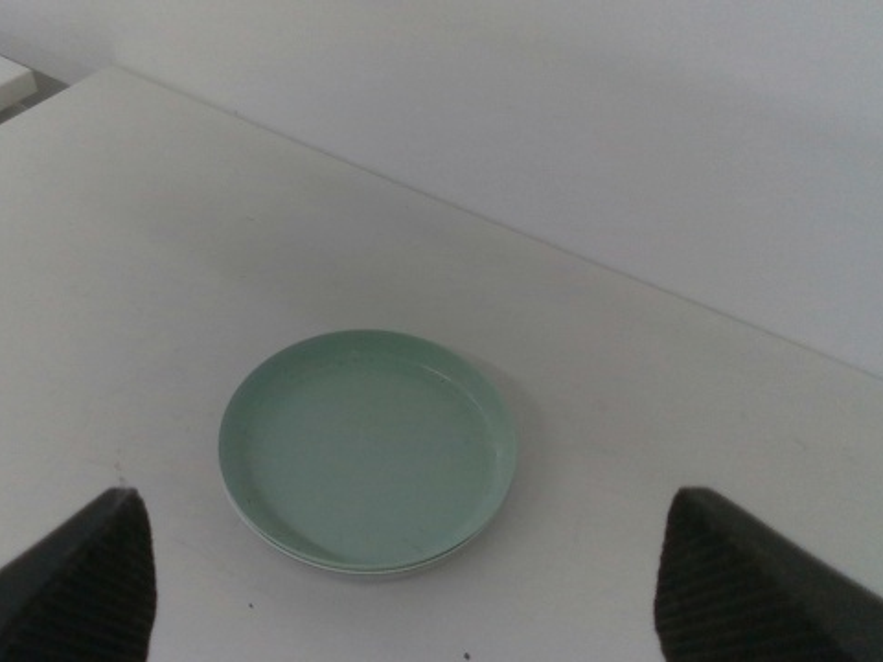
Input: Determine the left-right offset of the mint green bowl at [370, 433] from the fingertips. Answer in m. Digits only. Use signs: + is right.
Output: -0.004
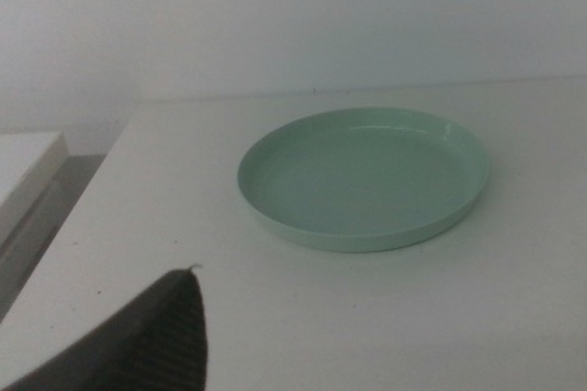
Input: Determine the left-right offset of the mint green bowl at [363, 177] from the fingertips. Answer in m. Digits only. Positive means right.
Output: -0.013
